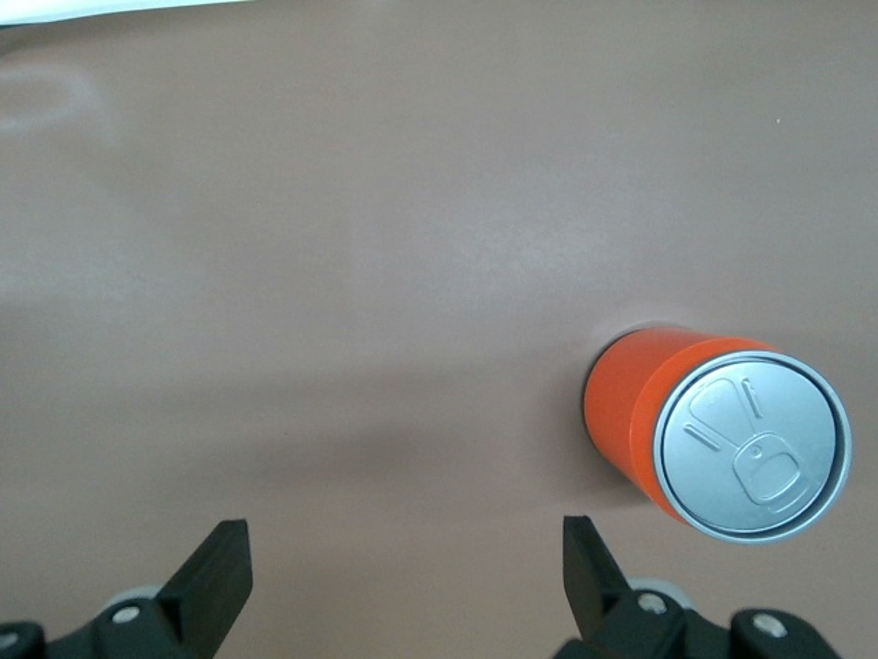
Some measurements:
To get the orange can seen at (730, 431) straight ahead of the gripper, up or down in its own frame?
Down.

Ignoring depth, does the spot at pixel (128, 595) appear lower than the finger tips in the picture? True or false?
True.

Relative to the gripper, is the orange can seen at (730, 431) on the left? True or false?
false

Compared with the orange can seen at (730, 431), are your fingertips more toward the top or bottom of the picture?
Bottom.

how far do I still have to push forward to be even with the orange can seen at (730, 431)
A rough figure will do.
Roughly 27 centimeters.

